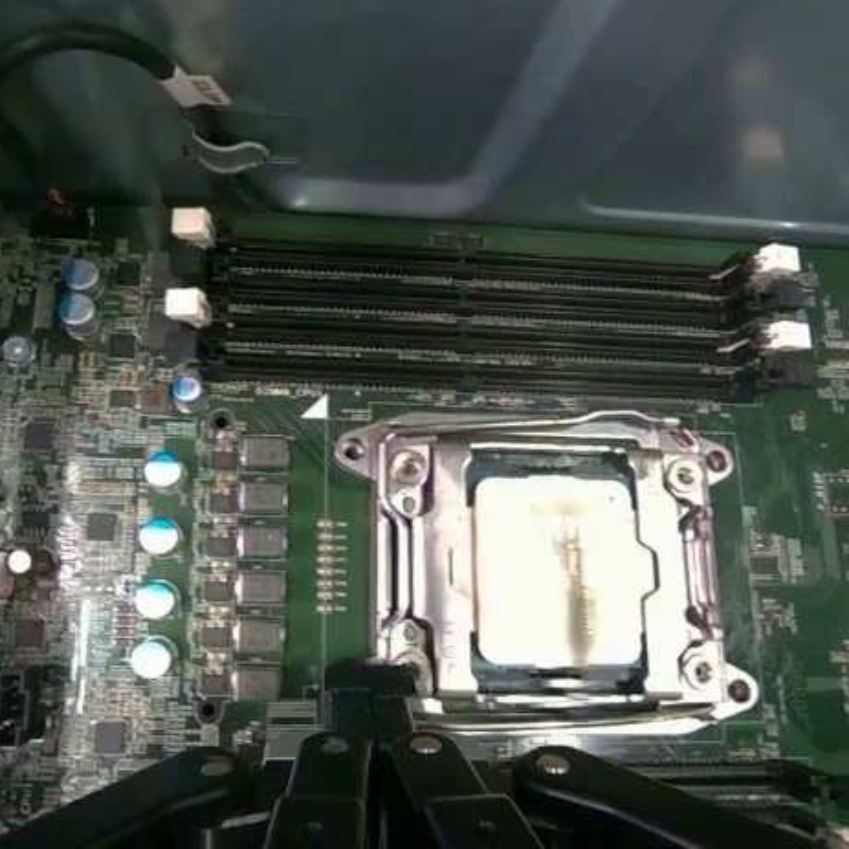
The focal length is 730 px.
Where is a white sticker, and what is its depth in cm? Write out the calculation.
Position in the image: (187, 88)
Edge pixels: (165, 88), (220, 88)
Size in the image = 220 - 165 = 55 px
Actual size ~ 1.1 cm
Depth = focal length * actual size / size in the image = 730 * 1.1 / 55 = 14.6 cm
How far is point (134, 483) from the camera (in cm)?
17.5
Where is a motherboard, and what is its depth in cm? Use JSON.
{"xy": [211, 463], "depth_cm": 17.7}
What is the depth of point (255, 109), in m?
0.160
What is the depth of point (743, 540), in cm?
18.6
